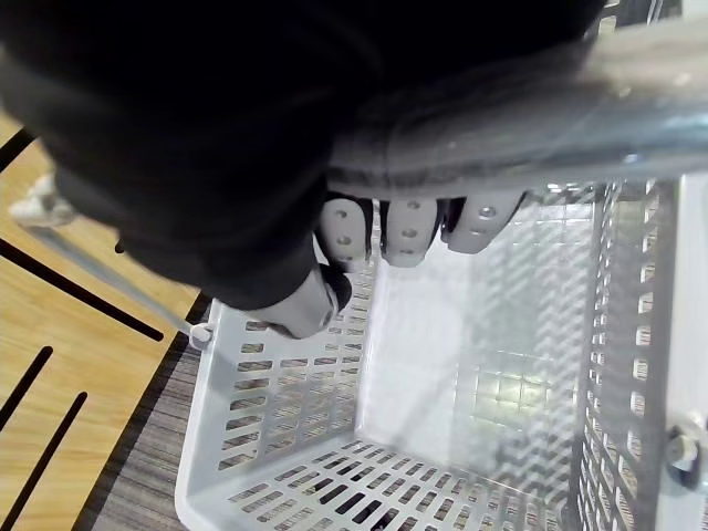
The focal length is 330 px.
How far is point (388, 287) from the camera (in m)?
0.37
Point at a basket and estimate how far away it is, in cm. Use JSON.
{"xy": [485, 392], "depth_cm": 31.6}
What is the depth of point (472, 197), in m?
0.08
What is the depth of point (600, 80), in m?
0.04
